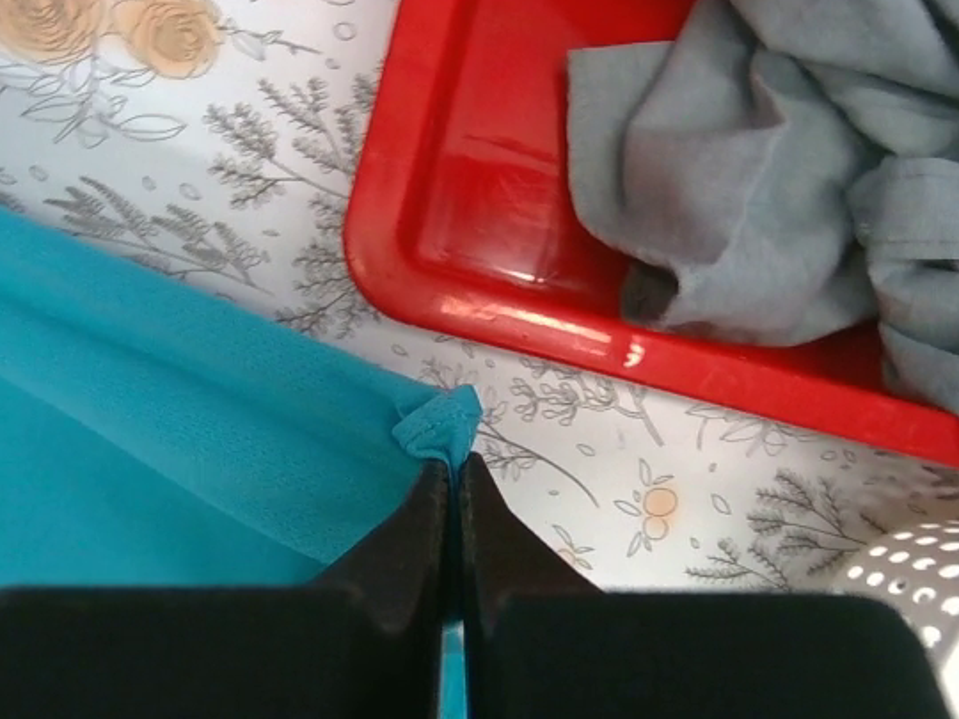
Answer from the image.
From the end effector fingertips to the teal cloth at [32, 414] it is 15.8 centimeters.
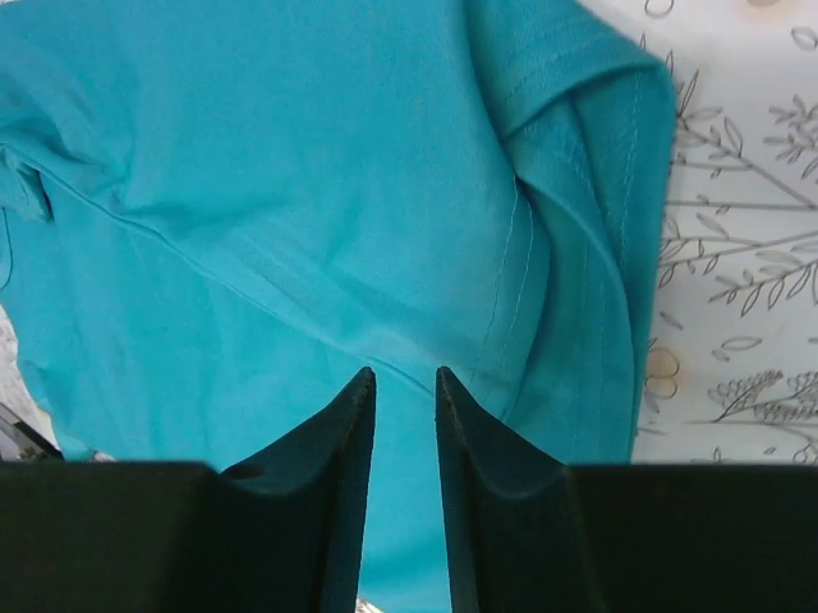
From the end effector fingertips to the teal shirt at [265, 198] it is 11.8 centimeters.
